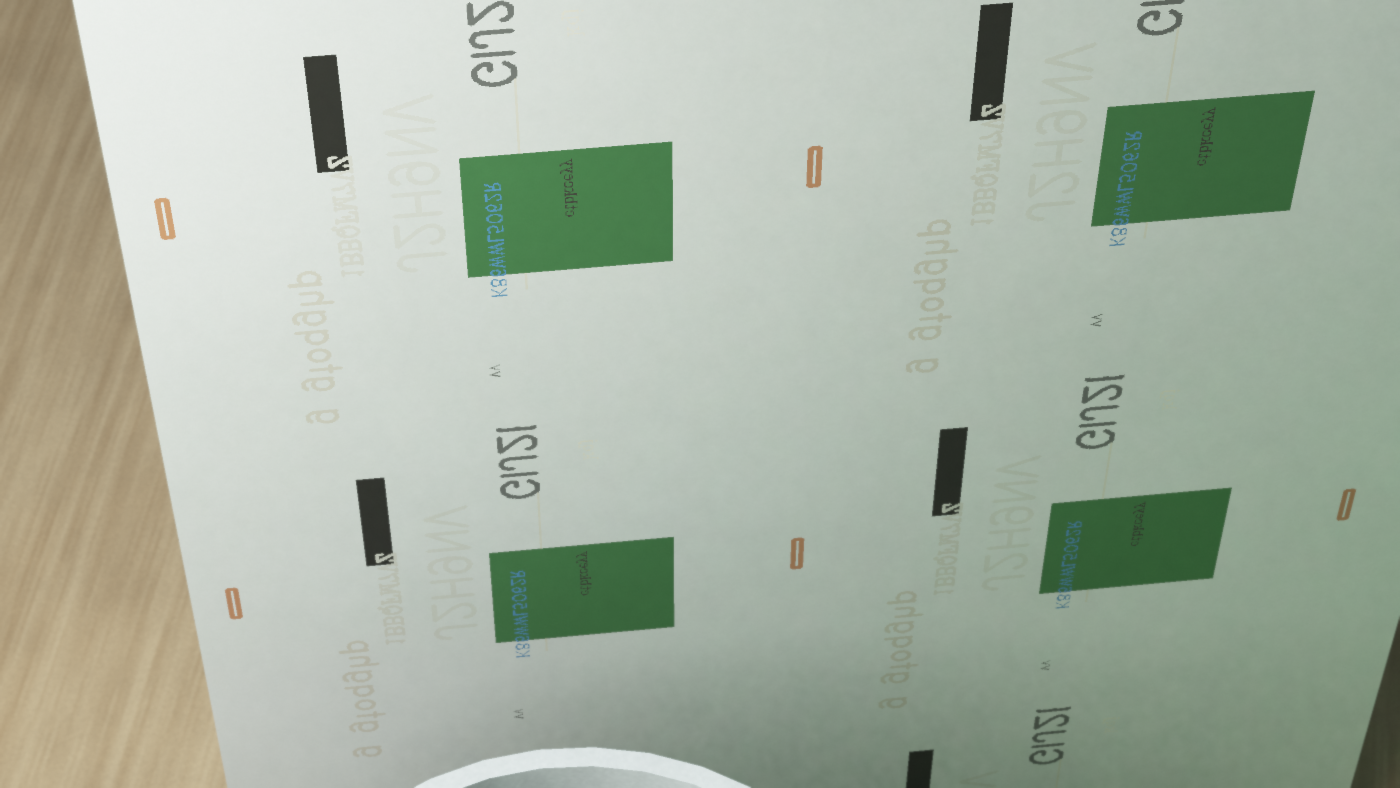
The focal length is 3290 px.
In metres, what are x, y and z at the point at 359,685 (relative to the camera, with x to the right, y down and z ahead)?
(-0.049, 0.042, 0.471)

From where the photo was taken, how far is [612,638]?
0.470 metres

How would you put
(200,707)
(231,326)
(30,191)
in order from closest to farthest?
(231,326) < (200,707) < (30,191)

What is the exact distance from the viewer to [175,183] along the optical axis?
38.8cm

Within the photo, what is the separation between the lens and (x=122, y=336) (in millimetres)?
607

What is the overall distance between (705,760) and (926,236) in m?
0.117

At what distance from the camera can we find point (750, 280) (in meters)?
0.413

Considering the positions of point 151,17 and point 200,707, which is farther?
point 200,707

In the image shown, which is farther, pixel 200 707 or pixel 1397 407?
pixel 200 707

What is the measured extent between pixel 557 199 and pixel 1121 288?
0.076 metres

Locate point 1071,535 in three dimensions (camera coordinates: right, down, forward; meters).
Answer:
(0.052, 0.020, 0.463)

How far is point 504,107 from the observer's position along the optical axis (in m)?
0.385

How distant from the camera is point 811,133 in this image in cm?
39.4

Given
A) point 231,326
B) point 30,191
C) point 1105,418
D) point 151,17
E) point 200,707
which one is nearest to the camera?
point 151,17

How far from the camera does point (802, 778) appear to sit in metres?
0.504

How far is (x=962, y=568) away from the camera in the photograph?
466mm

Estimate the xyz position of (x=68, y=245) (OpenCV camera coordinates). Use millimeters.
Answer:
(-119, -28, 622)

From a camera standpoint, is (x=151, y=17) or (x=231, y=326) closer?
(x=151, y=17)

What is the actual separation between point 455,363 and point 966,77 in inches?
3.03

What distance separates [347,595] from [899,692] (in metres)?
0.087

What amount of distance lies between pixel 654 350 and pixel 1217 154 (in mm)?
75

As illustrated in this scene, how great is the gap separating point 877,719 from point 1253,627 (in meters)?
0.057

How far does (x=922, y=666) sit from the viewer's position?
1.588 feet
